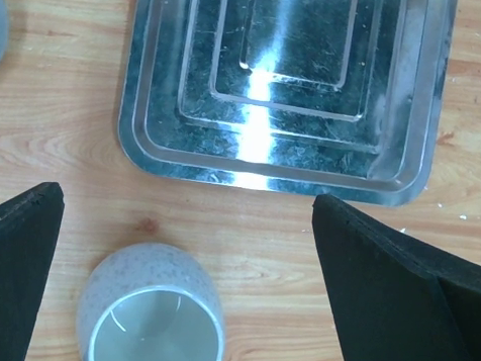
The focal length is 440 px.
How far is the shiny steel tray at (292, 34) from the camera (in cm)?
36.3
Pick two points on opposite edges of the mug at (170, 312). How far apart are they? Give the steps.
Actual size ≈ 8.6 cm
Edge pixels: (78, 312), (221, 312)
Apparent size = 221 - 78 = 143 px
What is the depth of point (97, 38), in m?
0.320
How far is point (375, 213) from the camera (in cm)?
36.5
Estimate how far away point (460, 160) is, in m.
0.378
